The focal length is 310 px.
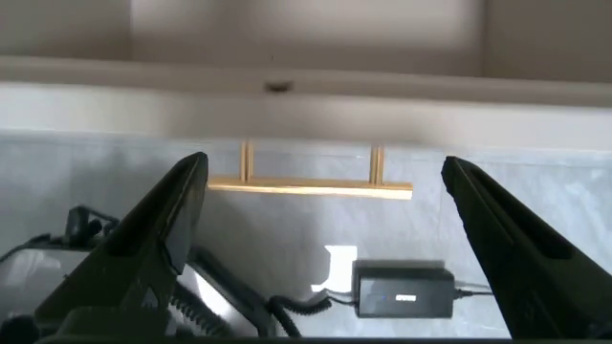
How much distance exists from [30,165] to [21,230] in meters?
0.155

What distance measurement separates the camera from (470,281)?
2.423ft

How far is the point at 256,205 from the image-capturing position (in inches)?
27.87

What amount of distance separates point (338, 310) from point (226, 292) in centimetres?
36.2

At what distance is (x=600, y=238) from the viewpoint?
0.716 meters

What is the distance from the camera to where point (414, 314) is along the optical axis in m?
0.726

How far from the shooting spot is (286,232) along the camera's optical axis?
723 mm

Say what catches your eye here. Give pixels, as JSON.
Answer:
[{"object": "handle", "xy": [311, 186]}]

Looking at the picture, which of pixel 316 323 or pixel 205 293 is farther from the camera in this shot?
pixel 316 323

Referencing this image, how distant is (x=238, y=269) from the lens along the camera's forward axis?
0.734 meters

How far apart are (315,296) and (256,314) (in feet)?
0.909

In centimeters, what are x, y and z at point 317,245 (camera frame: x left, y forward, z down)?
(-3.3, 73.1, 17.7)

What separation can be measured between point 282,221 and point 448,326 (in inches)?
18.49

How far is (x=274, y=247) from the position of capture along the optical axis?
0.728 m

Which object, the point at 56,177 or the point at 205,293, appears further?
the point at 56,177

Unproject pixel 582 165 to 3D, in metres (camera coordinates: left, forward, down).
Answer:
(-0.649, 0.715, -0.008)

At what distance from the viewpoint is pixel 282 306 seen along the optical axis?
742mm
